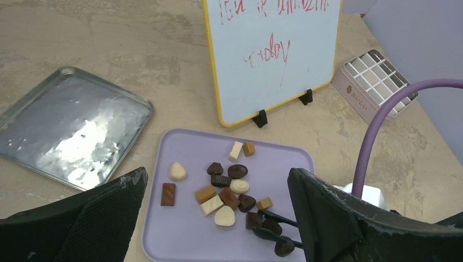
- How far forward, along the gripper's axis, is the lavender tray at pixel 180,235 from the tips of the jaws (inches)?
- 1.8 in from the fingertips.
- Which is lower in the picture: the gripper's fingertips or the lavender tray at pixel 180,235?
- The lavender tray at pixel 180,235 is lower in the picture.
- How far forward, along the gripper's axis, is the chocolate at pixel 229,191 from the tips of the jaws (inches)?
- 4.4 in from the fingertips.
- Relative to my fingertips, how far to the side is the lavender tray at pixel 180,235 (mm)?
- It's 75 mm left.
